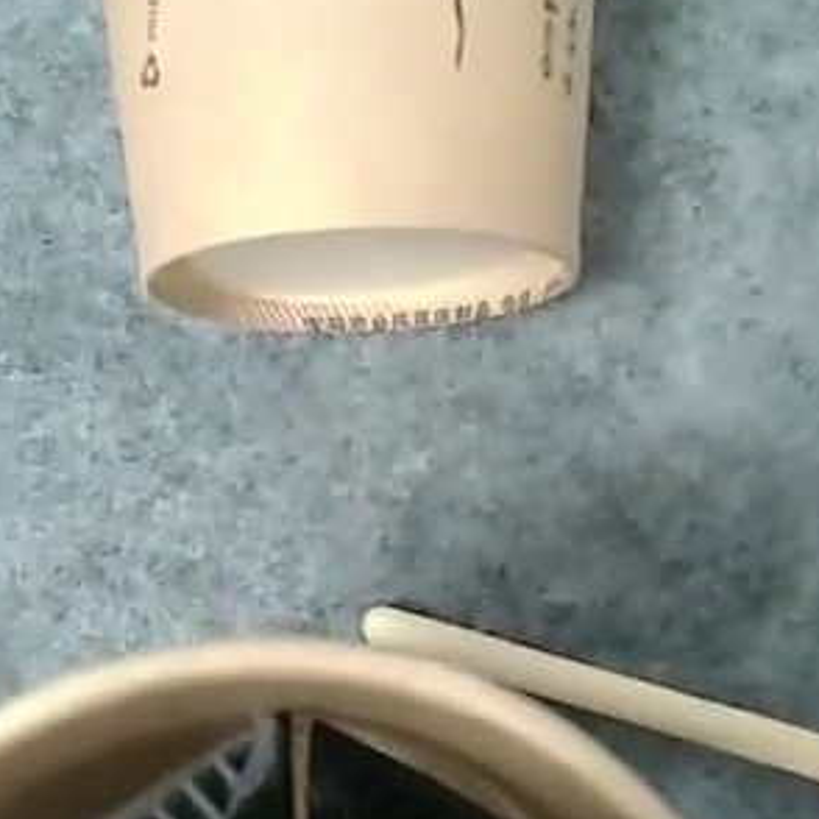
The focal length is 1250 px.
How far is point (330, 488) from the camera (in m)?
0.164
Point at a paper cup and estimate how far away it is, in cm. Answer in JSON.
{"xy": [349, 54], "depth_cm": 11.9}
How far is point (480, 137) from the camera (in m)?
0.122
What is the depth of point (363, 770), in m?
0.114
